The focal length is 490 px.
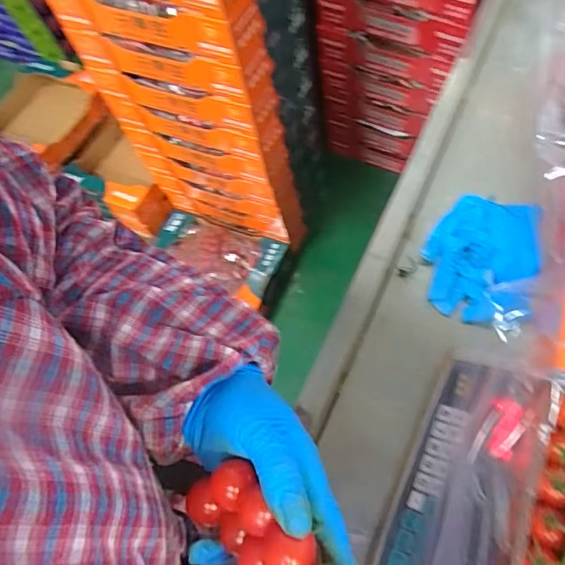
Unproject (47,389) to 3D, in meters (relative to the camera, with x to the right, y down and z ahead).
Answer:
(-0.094, 0.043, 0.224)

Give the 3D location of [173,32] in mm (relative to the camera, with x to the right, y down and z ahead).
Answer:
(-186, -445, 895)

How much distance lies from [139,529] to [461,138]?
0.582m

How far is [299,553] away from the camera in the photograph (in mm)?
242

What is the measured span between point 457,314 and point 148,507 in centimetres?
38.6

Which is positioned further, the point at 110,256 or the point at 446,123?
the point at 446,123

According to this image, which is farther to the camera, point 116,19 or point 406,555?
point 116,19

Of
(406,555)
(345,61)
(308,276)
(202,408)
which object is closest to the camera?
(202,408)

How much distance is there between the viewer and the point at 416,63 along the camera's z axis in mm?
1152

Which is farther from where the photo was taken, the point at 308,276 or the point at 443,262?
the point at 308,276

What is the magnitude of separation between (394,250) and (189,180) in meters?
0.874

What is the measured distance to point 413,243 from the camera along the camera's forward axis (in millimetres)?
591

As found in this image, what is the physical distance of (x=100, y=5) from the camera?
0.918 m

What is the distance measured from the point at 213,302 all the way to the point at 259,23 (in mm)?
763

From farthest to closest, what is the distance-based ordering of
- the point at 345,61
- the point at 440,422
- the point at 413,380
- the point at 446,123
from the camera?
the point at 345,61, the point at 446,123, the point at 413,380, the point at 440,422

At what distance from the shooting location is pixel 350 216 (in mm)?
1486

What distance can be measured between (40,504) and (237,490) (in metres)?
0.105

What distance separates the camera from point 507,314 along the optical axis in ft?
1.260

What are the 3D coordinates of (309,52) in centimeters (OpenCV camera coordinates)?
(7.1, -55.0, 115.0)

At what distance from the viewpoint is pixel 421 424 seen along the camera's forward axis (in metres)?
0.464

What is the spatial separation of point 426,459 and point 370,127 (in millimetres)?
1174

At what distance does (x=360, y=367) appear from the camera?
0.536m

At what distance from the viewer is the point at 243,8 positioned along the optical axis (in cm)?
85.5
